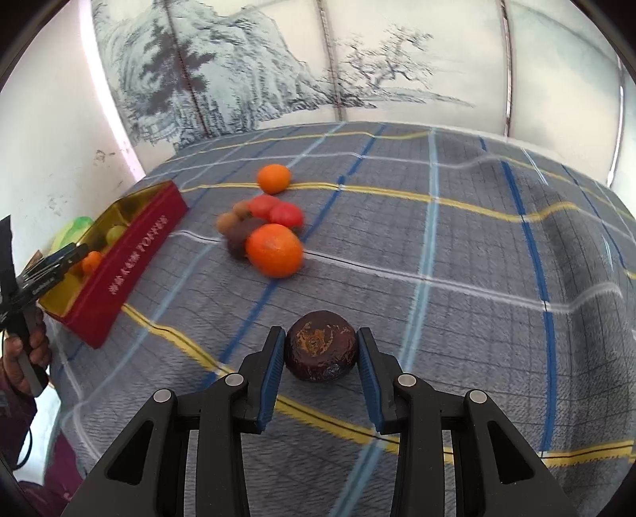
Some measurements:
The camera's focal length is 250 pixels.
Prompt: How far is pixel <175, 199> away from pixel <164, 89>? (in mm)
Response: About 766mm.

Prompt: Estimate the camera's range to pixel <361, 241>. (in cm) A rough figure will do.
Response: About 20cm.

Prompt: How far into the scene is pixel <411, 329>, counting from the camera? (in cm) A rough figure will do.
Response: About 14cm.

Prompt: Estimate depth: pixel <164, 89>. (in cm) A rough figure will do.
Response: About 59cm.

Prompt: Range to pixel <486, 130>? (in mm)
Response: About 475mm.

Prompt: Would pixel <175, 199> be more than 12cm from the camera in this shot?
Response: Yes.

